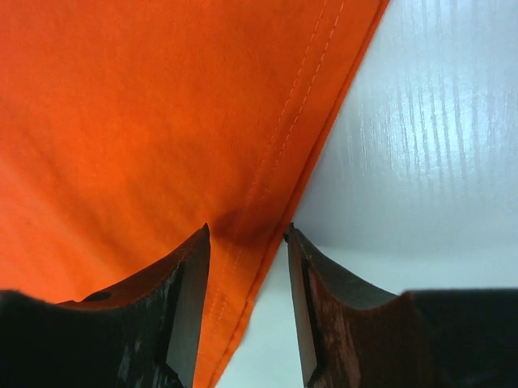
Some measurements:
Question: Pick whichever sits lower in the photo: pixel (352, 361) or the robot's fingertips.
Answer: Pixel (352, 361).

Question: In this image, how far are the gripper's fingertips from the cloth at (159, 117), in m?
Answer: 0.069 meters.

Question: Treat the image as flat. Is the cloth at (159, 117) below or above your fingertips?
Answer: Above.

